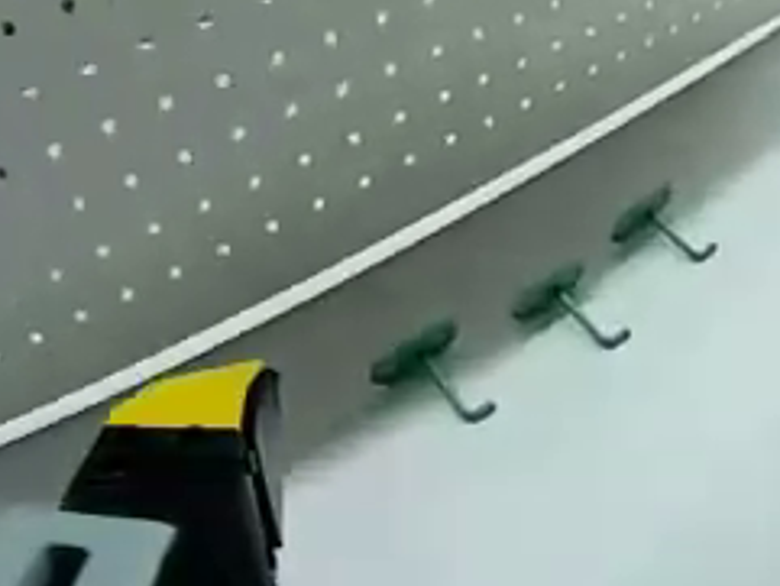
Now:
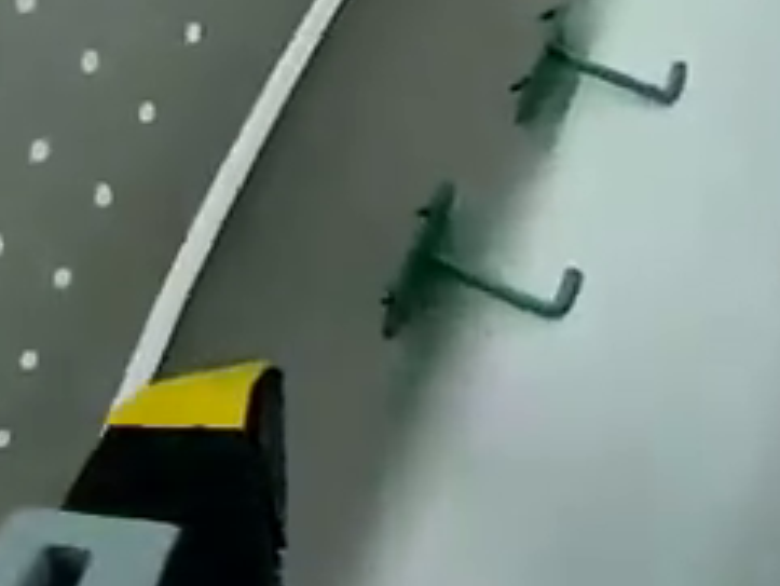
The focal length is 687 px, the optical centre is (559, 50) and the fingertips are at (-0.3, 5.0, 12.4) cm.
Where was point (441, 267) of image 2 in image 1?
[427, 369]
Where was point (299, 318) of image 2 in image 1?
[299, 360]
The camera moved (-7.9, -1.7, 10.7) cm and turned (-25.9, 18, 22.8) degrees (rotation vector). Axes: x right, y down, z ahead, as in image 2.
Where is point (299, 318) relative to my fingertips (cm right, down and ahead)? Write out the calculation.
Same point in image 1: (299, 360)
Lens distortion: too large to triangulate
Depth ≈ 17.6 cm
Right of the camera ≈ -7.5 cm
Down from the camera ≈ 7.7 cm
From the fingertips = (right, down, depth) − fingertips = (-7.5, 7.7, 17.6) − (-0.3, 5.0, 12.4) = (-7.2, 2.7, 5.2) cm
If I closed now, would that point be between the fingertips? no
